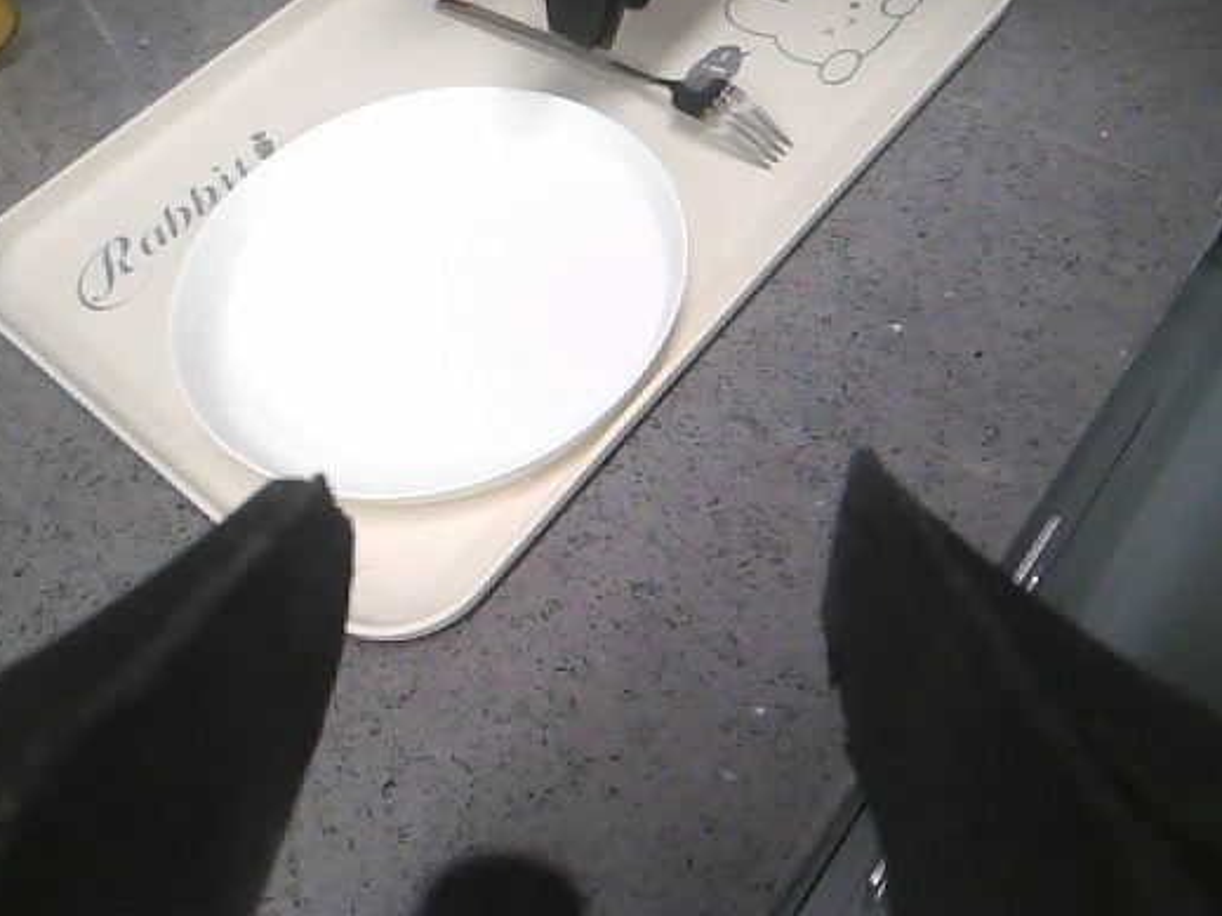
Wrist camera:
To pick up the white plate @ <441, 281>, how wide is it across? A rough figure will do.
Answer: 18 cm.
